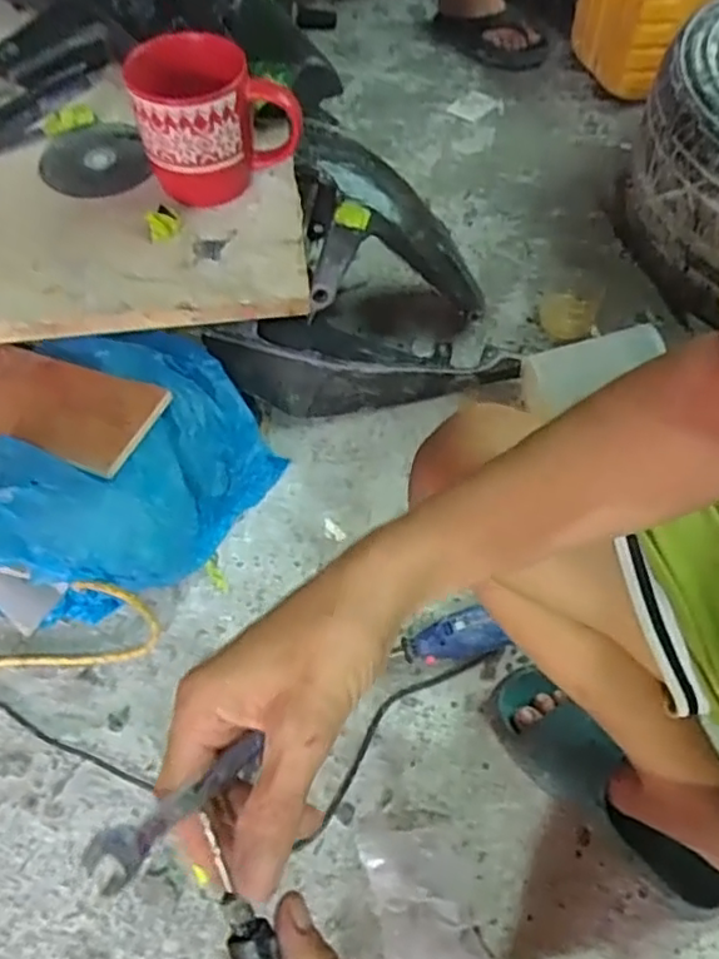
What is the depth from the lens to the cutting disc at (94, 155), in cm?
65.5
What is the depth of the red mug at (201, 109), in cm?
60.2
